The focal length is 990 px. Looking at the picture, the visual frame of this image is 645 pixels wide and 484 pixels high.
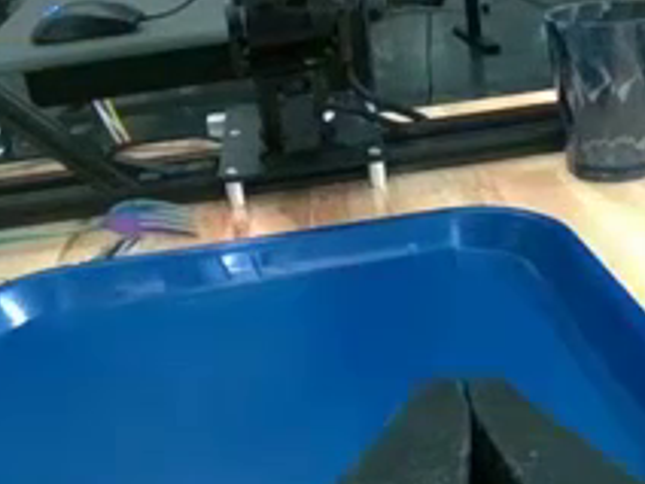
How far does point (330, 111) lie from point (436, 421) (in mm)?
689

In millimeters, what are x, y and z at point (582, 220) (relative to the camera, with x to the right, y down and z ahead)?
(169, -14, 626)

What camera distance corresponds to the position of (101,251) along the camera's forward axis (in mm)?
685

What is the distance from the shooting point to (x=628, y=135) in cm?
67.2

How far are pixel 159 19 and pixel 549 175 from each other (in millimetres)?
600

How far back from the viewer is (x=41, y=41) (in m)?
1.118

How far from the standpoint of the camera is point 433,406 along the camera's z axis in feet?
0.310

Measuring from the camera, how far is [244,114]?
2.778 feet

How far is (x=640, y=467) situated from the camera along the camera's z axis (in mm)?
378

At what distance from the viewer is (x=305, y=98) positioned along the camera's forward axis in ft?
2.438

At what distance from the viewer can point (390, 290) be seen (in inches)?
22.01

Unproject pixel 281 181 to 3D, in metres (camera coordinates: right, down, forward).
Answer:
(-0.029, -0.046, 0.752)

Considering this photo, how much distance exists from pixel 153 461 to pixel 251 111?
461 mm

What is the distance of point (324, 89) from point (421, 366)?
32.7 cm

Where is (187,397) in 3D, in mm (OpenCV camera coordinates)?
(-65, 76, 483)

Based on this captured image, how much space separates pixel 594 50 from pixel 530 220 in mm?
167

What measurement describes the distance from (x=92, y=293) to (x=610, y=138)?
1.186 feet

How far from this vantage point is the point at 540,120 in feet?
2.617
